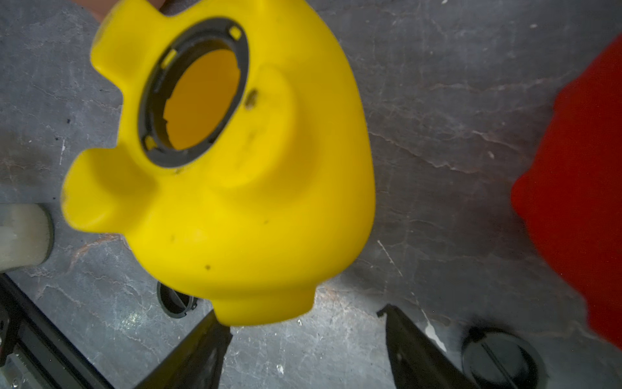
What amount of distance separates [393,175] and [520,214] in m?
0.064

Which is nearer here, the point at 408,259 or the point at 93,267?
the point at 408,259

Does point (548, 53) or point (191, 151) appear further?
point (548, 53)

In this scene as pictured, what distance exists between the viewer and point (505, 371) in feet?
0.372

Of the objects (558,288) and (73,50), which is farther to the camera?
(73,50)

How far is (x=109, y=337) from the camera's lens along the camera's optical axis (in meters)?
0.204

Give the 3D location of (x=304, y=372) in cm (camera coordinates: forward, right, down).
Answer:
(14.8, 0.0, 11.3)

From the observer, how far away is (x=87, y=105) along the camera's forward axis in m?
0.219

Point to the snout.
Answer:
[265, 310]

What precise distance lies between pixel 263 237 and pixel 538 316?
0.501ft

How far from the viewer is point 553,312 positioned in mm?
111

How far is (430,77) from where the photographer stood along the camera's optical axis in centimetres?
12.9

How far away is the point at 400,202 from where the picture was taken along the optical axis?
0.133 metres

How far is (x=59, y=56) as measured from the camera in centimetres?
23.4

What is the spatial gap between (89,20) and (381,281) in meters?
0.353

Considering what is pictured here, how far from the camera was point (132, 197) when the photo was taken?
0.205ft

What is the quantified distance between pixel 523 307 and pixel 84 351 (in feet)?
1.174

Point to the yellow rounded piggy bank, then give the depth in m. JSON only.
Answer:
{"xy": [252, 201], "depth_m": 0.048}

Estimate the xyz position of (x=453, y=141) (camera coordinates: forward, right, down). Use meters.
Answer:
(0.125, 0.086, -0.028)
